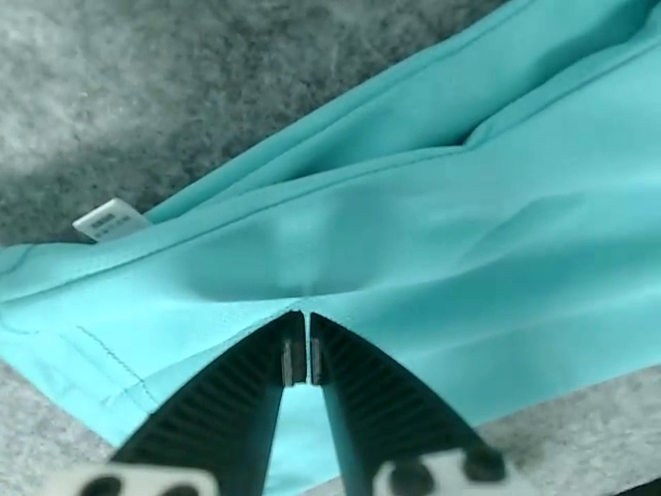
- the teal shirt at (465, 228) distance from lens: 12.6 cm
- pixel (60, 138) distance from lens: 11.4 cm
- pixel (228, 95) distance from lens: 11.2 cm
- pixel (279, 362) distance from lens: 11.4 cm
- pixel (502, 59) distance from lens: 10.2 cm
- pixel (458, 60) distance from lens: 10.4 cm
